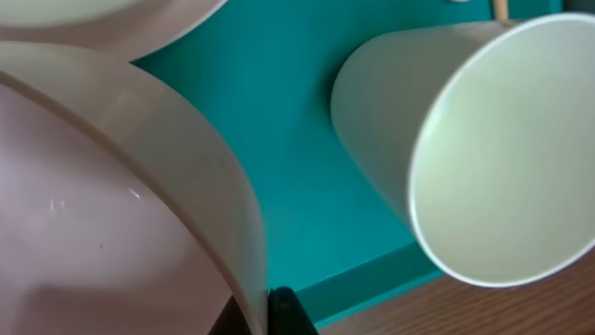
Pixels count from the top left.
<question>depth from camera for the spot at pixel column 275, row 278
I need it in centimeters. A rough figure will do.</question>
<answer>21cm</answer>
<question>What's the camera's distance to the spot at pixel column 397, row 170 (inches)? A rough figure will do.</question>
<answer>5in</answer>
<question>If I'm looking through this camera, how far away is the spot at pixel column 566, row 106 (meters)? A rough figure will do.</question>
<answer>0.14m</answer>
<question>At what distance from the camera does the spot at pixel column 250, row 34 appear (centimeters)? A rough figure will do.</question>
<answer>17cm</answer>
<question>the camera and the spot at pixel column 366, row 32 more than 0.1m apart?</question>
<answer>yes</answer>
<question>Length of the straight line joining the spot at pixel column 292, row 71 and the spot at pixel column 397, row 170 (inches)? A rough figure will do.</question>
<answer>3in</answer>
